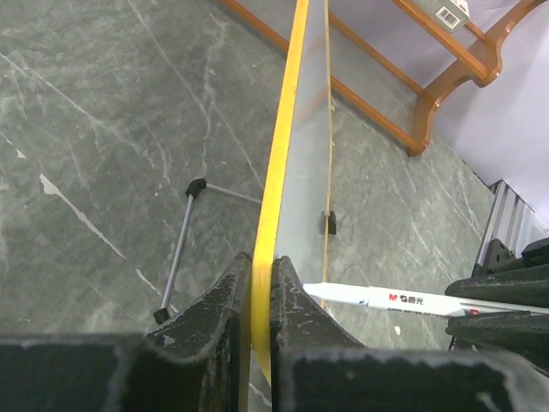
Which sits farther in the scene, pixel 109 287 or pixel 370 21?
pixel 370 21

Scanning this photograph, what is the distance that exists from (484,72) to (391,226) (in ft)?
0.870

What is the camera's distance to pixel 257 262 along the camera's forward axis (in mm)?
125

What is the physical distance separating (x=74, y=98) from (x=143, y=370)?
1.433 feet

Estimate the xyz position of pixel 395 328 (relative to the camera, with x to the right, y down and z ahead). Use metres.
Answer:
(0.138, 0.141, 0.479)

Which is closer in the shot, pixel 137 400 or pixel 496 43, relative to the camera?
pixel 137 400

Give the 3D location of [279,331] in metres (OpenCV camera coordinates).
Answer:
(0.001, 0.024, 0.081)

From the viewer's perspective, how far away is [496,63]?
60.8cm

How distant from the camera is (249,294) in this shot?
4.29 inches

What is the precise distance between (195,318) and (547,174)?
86.7 centimetres

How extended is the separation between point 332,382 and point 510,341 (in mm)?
178

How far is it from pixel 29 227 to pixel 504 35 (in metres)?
0.685

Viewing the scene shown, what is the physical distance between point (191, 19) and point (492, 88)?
529 millimetres

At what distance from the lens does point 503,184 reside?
0.811 m

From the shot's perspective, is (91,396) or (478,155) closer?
(91,396)

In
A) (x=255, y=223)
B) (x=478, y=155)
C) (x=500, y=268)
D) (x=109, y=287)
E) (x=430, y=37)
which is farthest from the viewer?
(x=478, y=155)

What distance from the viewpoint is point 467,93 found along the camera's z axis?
76.9cm

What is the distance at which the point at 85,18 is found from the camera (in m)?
0.475

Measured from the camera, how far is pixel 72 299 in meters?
0.325

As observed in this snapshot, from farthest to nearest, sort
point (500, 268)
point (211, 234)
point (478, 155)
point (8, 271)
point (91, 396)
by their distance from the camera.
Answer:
point (478, 155) > point (500, 268) > point (211, 234) > point (8, 271) > point (91, 396)

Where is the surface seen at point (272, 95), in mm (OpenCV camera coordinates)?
(-2, -149, 577)

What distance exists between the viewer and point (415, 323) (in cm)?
50.0

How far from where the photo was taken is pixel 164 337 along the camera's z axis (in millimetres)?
76
